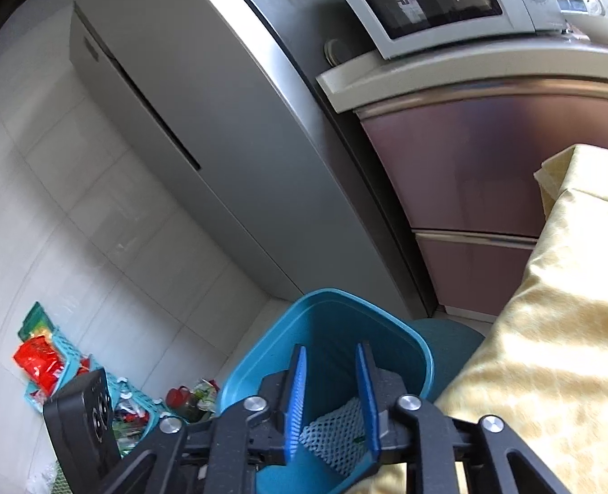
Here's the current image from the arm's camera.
- less depth (point column 536, row 183 vs point column 166, row 173): point column 536, row 183
- measured depth of point column 454, row 228: 555 mm
- greater camera distance (point column 345, row 193, point column 233, row 312): point column 233, row 312
- point column 276, row 311 distance from lens: 1448 mm
